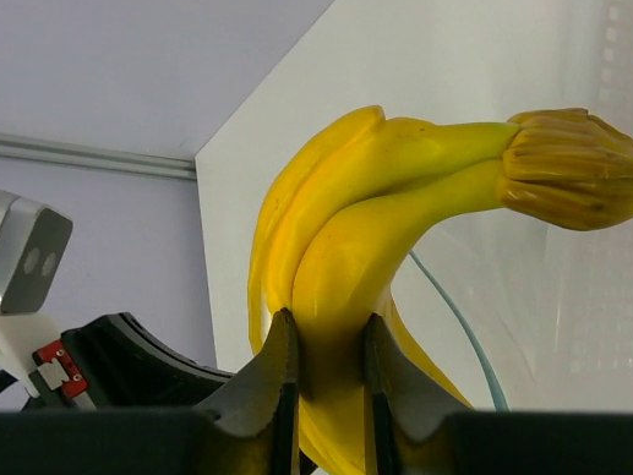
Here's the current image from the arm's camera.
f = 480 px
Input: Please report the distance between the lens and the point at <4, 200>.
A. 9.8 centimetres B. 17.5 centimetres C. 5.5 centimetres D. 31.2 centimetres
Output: B
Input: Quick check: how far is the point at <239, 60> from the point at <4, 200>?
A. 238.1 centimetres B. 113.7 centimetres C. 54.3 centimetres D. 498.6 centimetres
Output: C
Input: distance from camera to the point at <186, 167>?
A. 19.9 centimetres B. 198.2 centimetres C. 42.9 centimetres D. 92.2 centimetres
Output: D
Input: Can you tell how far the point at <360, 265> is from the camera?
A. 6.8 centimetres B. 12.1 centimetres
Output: B
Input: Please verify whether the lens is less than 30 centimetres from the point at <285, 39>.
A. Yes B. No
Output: B
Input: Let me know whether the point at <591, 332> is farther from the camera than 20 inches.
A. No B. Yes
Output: A
